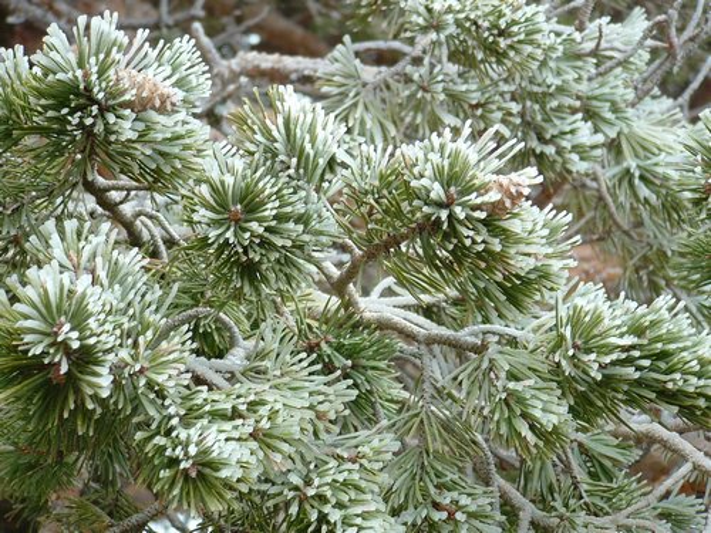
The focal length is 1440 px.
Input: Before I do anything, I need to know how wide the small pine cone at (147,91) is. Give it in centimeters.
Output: 2.4 cm, roughly.
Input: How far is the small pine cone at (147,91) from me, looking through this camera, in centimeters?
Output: It's roughly 93.0 cm from the lens.
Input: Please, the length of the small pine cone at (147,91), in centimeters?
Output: Roughly 4.2 cm at its longest.
